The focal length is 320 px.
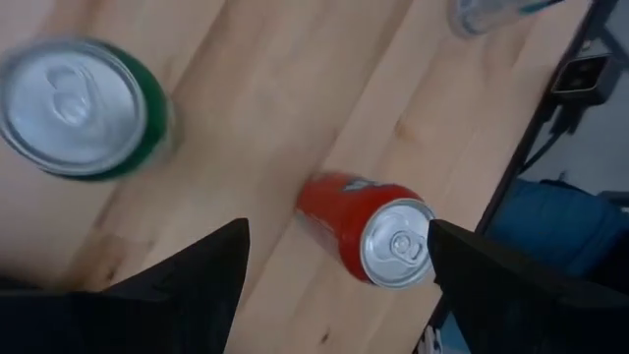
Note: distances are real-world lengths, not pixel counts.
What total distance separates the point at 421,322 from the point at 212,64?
1.099ft

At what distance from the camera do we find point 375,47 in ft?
0.978

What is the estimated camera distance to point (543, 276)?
67 mm

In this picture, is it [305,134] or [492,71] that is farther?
[492,71]

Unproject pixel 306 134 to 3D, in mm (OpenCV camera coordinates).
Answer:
(-9, -41, 286)

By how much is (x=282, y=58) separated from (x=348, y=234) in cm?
16.6

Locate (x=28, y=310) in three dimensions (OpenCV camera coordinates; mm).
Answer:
(-32, 15, 35)

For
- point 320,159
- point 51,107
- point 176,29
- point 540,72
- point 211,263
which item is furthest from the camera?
point 540,72

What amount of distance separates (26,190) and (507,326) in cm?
29.6

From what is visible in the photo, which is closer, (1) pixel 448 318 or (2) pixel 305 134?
(2) pixel 305 134

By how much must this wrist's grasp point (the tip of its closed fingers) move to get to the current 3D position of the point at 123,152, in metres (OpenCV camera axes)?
(-0.093, -0.031, 0.026)

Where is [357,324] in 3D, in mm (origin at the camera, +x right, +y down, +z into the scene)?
(42, 149, 326)

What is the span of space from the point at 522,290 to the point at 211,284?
68mm

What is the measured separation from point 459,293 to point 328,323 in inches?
9.99

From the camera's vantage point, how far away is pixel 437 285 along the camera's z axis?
35.4cm

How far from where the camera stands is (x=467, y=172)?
34.9 cm

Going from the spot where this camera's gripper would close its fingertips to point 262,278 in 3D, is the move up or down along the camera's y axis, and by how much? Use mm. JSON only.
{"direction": "down", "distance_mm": 70}

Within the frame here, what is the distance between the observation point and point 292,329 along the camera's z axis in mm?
304

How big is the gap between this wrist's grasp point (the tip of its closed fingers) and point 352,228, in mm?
80

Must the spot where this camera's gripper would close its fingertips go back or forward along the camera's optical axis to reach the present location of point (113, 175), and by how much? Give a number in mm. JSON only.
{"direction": "forward", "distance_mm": 33}

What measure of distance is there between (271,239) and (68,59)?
0.655 feet

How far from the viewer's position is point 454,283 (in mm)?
91

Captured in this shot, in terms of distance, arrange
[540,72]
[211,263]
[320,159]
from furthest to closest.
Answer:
[540,72] → [320,159] → [211,263]

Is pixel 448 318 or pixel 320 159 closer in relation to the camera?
pixel 320 159

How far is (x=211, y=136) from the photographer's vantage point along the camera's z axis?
0.261 meters

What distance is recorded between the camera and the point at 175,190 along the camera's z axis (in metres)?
0.257

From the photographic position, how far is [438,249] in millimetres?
99
